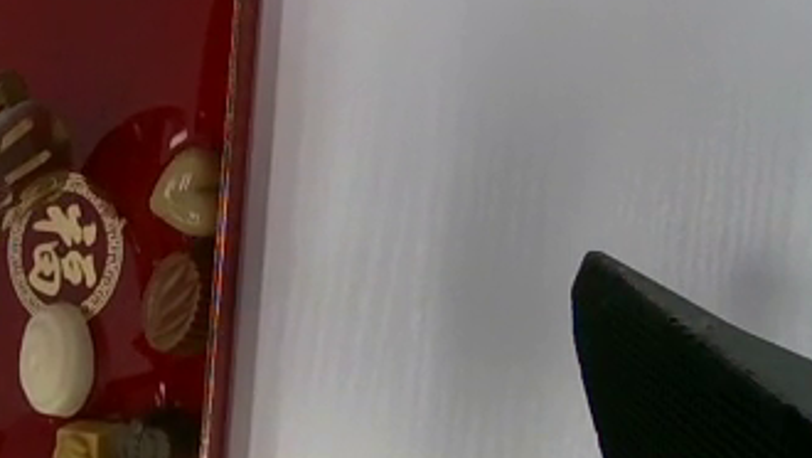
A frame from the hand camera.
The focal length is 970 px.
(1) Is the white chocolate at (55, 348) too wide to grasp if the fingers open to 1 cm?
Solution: yes
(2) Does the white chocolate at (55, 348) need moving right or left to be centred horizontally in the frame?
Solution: right
